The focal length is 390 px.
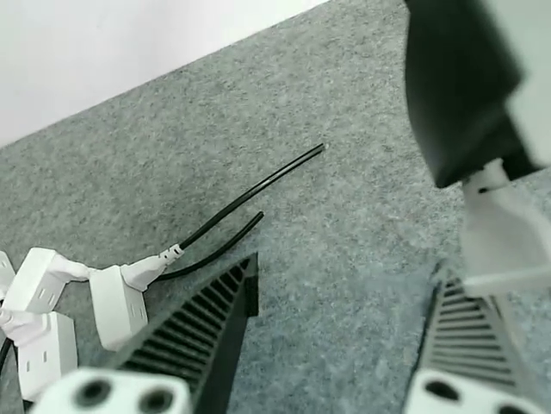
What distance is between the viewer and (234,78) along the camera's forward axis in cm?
37.9

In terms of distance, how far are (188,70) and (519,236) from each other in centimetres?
38.6

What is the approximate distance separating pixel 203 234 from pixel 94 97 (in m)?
0.26

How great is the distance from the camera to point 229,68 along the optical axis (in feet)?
1.28

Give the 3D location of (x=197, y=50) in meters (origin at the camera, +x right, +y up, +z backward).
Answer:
(-0.081, 0.168, -0.415)

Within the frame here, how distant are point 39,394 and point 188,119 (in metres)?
0.24

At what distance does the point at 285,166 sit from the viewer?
0.29m

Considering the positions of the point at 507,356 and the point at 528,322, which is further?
the point at 528,322

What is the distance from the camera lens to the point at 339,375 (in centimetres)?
20.3

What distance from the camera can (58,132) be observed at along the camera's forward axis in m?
0.42

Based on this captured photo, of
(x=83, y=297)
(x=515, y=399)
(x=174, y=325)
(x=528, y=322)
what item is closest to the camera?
(x=515, y=399)

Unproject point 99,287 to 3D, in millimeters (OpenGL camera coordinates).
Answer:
(-107, -48, -241)

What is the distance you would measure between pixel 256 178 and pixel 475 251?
8.39 inches

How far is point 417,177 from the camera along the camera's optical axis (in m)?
0.26

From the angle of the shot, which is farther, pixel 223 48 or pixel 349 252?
pixel 223 48

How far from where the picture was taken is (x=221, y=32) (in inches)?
16.05

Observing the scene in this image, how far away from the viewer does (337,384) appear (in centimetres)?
20.1

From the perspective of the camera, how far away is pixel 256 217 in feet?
0.89

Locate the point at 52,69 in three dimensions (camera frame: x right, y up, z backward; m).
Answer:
(-0.222, 0.139, -0.390)

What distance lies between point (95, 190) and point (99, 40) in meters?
0.15

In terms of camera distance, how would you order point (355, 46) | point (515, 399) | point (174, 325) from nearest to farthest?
1. point (515, 399)
2. point (174, 325)
3. point (355, 46)
